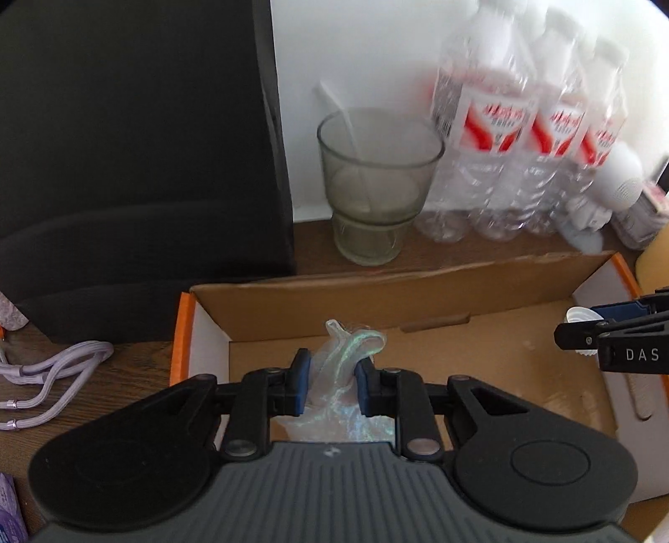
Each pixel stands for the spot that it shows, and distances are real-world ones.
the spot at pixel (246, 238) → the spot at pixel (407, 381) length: 10.1cm
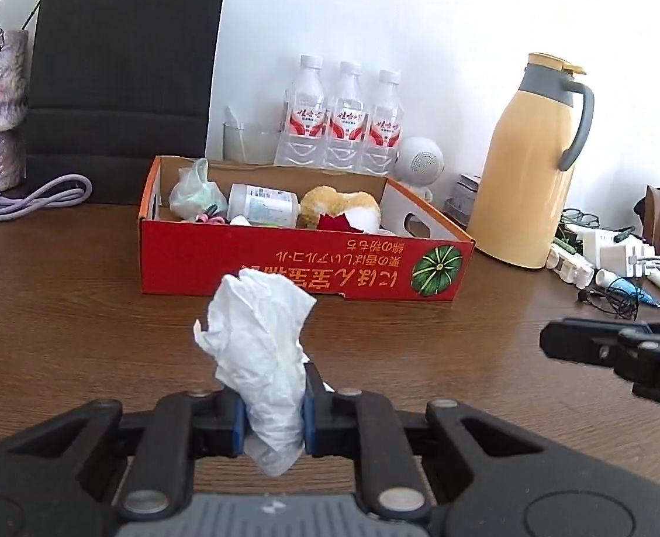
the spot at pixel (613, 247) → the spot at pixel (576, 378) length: 38.1cm
